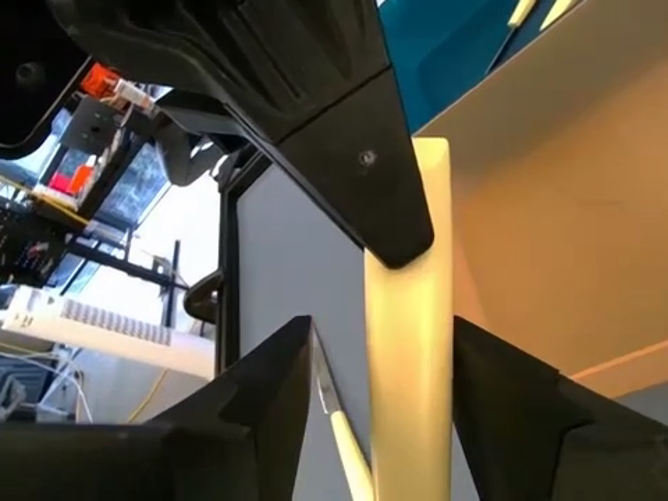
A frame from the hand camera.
Which of these two is further from the camera: the surface at column 263, row 29, the surface at column 391, row 32?
[a] the surface at column 263, row 29
[b] the surface at column 391, row 32
Answer: [b] the surface at column 391, row 32
What distance is the surface at column 613, row 109 from the camera at?
[a] 98 mm
[b] 463 mm
[c] 276 mm
[d] 165 mm
Answer: [c] 276 mm
Could you estimate how far the surface at column 554, row 152 is from the camera?
[a] 295 mm
[b] 159 mm
Answer: [a] 295 mm
Compute the depth of the surface at column 483, row 245 in camera coordinates.
[a] 141 mm
[b] 306 mm
Answer: [b] 306 mm
Is the surface at column 312, row 163 in excess of 60 mm from the lens?
[a] No
[b] Yes
Answer: [b] Yes
i need the depth for the surface at column 130, row 242
[a] 2057 mm
[b] 3482 mm
Answer: [b] 3482 mm
